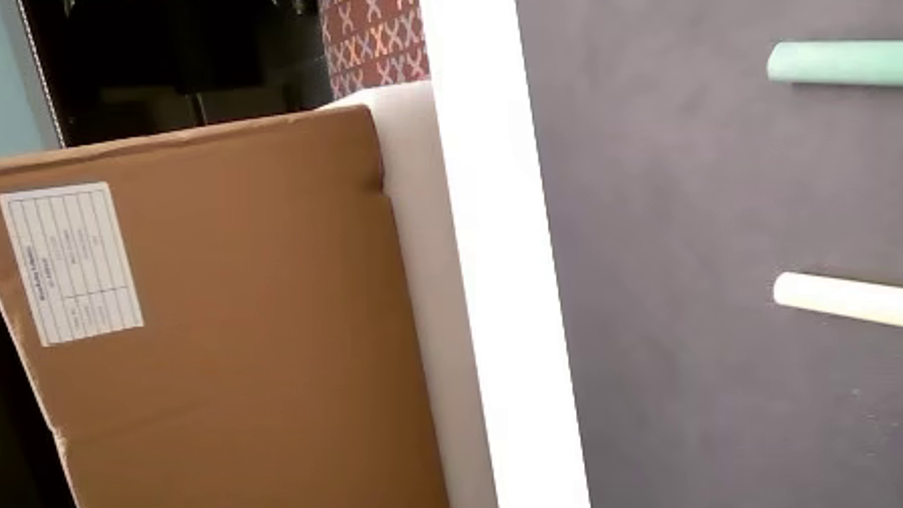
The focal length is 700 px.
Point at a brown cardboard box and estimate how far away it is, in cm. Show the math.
Location: (234, 430)
Edges: (63, 459), (412, 322)
Size in the image = √((412 − 63)² + (459 − 322)²) = 375 px
True size ≈ 21.7 cm
Depth = focal length × true size ÷ size in the image = 700 × 21.7 ÷ 375 = 40.5 cm
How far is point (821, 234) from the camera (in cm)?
19.6
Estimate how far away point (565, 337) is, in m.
0.31
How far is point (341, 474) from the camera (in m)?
0.47
